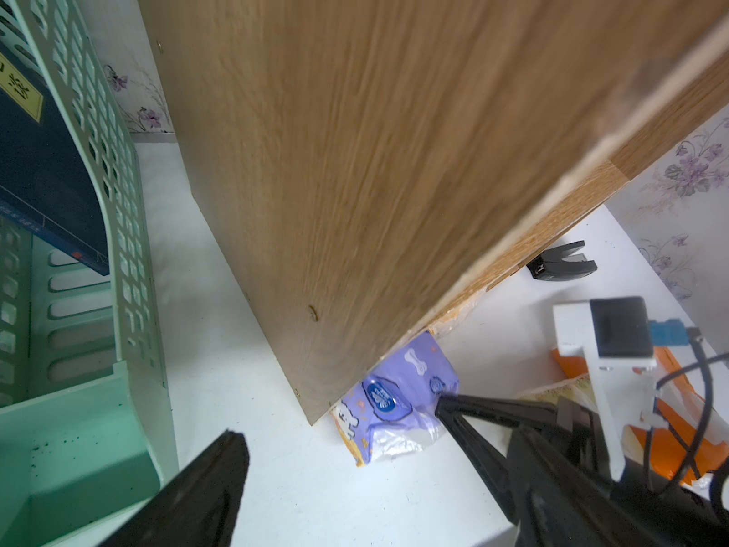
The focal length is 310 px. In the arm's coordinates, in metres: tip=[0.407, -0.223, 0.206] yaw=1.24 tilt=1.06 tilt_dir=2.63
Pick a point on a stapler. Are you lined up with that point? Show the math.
Stapler: at (557, 265)
Going straight down, the gripper lands at: (310, 464)
Offset right in the image ≈ 0.316 m
Offset up in the image ≈ 0.228 m
Image right, in the arm's axes = (cos(yaw), sin(yaw)) = (cos(1.24), sin(1.24)) = (0.325, 0.946)
Image up, in the arm's axes = (-sin(yaw), cos(yaw)) = (-0.946, 0.325)
Move = offset right × image right + offset up × image up = 0.316 × (0.325, 0.946) + 0.228 × (-0.946, 0.325) = (-0.113, 0.373) m
Target = tip + move = (0.407, -0.223) + (-0.113, 0.373) = (0.294, 0.150) m
Distance to move = √((-0.113)² + 0.373²) = 0.390 m
Lined up (within 0.02 m)? 0.390 ≥ 0.02, so no
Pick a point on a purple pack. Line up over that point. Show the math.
Purple pack: at (383, 415)
Going straight down, the gripper lands at: (310, 464)
Offset right in the image ≈ 0.042 m
Offset up in the image ≈ 0.028 m
Image right, in the arm's axes = (cos(yaw), sin(yaw)) = (cos(1.24), sin(1.24)) = (0.325, 0.946)
Image up, in the arm's axes = (-sin(yaw), cos(yaw)) = (-0.946, 0.325)
Move = offset right × image right + offset up × image up = 0.042 × (0.325, 0.946) + 0.028 × (-0.946, 0.325) = (-0.013, 0.049) m
Target = tip + move = (0.407, -0.223) + (-0.013, 0.049) = (0.394, -0.174) m
Distance to move = √((-0.013)² + 0.049²) = 0.051 m
Lined up to begin with (within 0.02 m)? 0.051 ≥ 0.02, so no
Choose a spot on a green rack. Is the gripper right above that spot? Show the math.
Green rack: at (62, 443)
Going straight down, the gripper lands at: (310, 464)
Offset right in the image ≈ -0.174 m
Offset up in the image ≈ 0.012 m
Image right, in the arm's axes = (cos(yaw), sin(yaw)) = (cos(1.24), sin(1.24)) = (0.325, 0.946)
Image up, in the arm's axes = (-sin(yaw), cos(yaw)) = (-0.946, 0.325)
Move = offset right × image right + offset up × image up = -0.174 × (0.325, 0.946) + 0.012 × (-0.946, 0.325) = (-0.068, -0.161) m
Target = tip + move = (0.407, -0.223) + (-0.068, -0.161) = (0.339, -0.384) m
Distance to move = √((-0.068)² + (-0.161)²) = 0.175 m
Lined up (within 0.02 m)? 0.175 ≥ 0.02, so no
